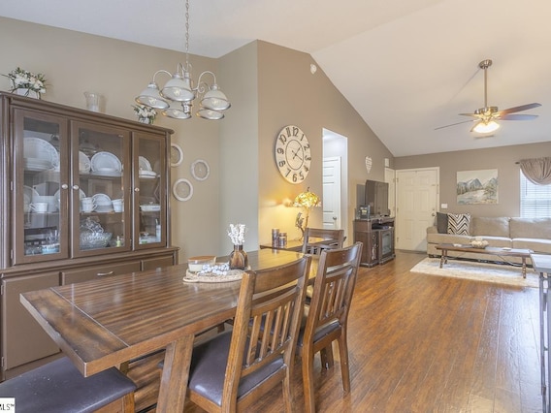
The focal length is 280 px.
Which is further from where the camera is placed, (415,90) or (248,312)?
(415,90)

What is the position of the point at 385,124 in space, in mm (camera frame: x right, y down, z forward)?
(2401, -1787, 6039)

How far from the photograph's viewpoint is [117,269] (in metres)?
2.40

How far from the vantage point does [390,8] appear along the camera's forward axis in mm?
3158

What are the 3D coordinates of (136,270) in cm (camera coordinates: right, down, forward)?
(-123, 57, 248)

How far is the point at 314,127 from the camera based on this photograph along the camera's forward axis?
4351 mm

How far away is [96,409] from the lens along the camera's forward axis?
100 centimetres

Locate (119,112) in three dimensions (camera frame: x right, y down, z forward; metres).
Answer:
(-1.55, -0.93, 2.80)

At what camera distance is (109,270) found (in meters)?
2.34

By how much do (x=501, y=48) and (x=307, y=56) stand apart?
262cm

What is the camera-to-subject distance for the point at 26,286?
6.37ft

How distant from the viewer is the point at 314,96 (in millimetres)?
4362

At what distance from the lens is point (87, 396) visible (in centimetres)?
102

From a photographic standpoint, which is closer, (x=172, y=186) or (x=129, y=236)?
(x=129, y=236)

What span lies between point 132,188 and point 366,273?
400 cm

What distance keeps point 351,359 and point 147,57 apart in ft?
11.6

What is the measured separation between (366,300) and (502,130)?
194 inches

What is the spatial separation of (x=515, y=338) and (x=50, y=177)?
13.7 ft

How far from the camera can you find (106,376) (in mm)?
1117

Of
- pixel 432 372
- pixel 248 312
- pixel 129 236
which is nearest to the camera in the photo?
pixel 248 312

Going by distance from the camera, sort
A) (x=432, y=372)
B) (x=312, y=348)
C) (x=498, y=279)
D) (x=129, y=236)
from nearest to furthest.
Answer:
(x=312, y=348) → (x=432, y=372) → (x=129, y=236) → (x=498, y=279)

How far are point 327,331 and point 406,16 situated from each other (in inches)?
152

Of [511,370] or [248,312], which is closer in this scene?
[248,312]
